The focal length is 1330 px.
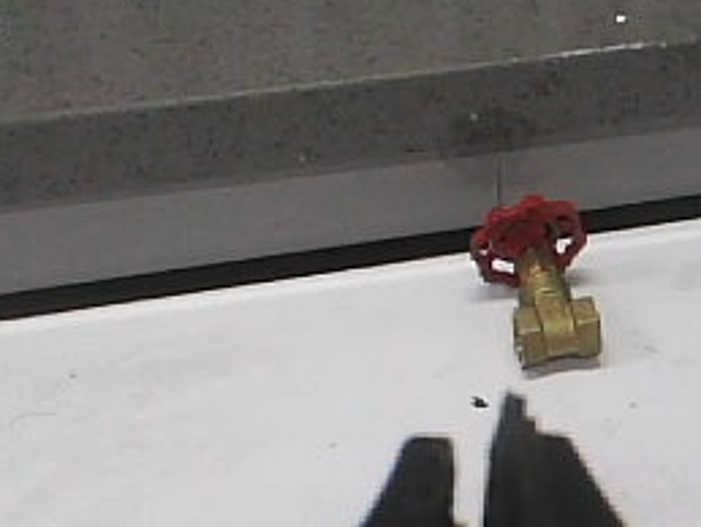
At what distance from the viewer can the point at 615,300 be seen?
0.582 metres

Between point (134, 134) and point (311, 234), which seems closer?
point (134, 134)

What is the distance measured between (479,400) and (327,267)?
0.440 feet

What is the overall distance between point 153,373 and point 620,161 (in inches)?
9.13

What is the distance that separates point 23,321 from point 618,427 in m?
0.273

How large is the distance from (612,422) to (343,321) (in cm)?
13.6

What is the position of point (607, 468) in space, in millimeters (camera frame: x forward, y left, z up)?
(491, -95, -77)

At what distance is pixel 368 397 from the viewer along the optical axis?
1.784 ft

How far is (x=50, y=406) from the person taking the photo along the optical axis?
0.564 metres

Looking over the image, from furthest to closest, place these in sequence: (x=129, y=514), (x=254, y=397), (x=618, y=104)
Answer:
1. (x=618, y=104)
2. (x=254, y=397)
3. (x=129, y=514)

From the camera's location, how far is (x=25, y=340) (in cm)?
60.5

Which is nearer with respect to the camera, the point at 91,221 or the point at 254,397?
the point at 254,397

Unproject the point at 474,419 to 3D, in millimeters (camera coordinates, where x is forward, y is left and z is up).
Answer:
(524, -49, -62)

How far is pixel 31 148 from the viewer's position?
0.583 metres

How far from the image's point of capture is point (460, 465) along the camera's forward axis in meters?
0.501

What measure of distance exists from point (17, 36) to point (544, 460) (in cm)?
57.9

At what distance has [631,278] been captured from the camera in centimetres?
59.5

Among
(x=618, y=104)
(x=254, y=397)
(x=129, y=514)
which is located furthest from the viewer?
(x=618, y=104)

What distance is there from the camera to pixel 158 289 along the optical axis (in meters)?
0.629

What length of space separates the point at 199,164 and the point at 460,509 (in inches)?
8.07

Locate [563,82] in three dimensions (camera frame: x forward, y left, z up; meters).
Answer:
(0.586, -0.095, 0.081)

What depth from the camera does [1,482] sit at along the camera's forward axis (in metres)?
0.526

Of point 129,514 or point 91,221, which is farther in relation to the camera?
point 91,221
